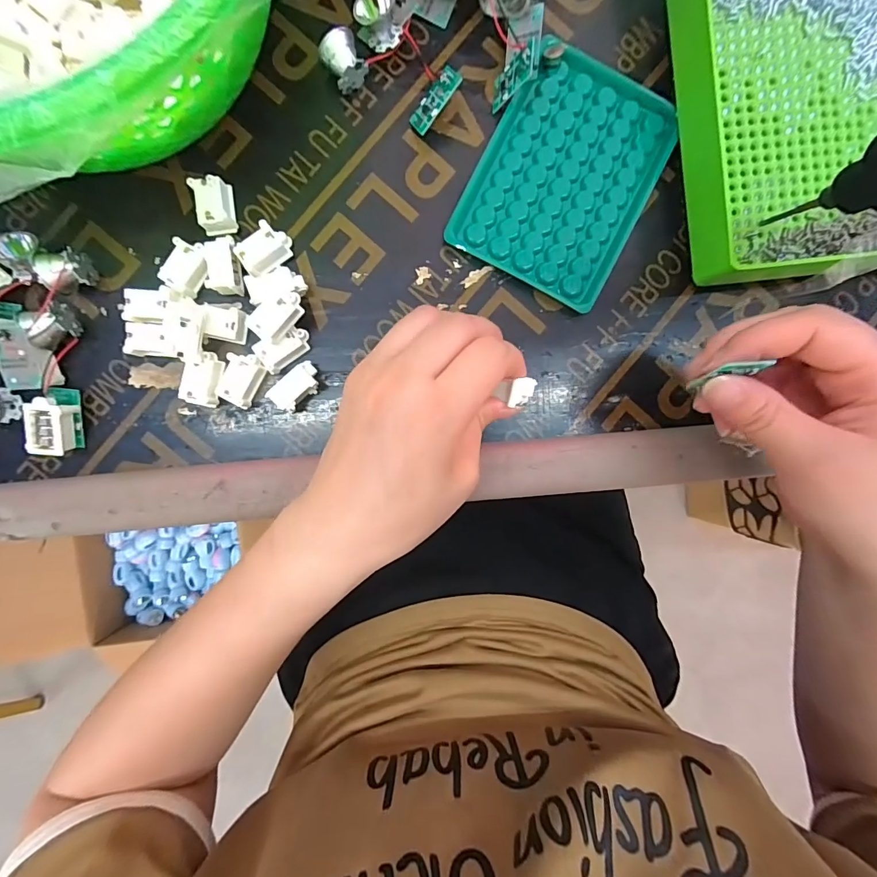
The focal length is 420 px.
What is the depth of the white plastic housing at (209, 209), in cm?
23.0
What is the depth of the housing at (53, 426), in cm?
22.4
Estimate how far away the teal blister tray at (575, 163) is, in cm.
24.2
